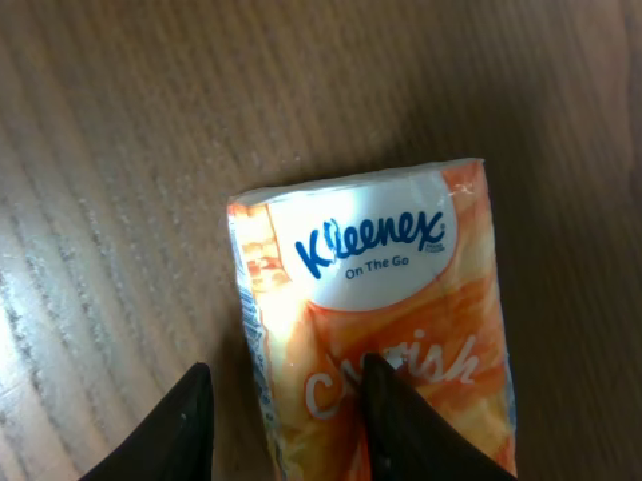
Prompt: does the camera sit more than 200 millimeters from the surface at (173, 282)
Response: Nope

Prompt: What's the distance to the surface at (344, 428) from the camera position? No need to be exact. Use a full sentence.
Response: The surface at (344, 428) lies at roughly 87 millimeters from the camera.

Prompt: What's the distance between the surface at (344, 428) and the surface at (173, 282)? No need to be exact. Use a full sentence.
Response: distance from the surface at (344, 428) to the surface at (173, 282) is roughly 50 millimeters

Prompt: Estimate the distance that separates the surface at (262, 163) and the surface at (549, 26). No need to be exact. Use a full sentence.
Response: The distance separating the surface at (262, 163) and the surface at (549, 26) is roughly 87 millimeters.

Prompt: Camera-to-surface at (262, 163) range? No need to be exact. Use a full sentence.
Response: The z-distance from the camera to the surface at (262, 163) is 103 millimeters.

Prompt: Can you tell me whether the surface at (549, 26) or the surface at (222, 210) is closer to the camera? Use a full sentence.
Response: Comparing how far the surface at (549, 26) and the surface at (222, 210) are from the camera, the nearer is the surface at (222, 210).

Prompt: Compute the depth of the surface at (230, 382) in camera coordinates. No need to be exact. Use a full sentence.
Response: The surface at (230, 382) sits 105 millimeters from the camera.

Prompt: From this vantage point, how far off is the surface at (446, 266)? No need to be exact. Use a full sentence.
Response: The range from the camera to the surface at (446, 266) is 90 millimeters.

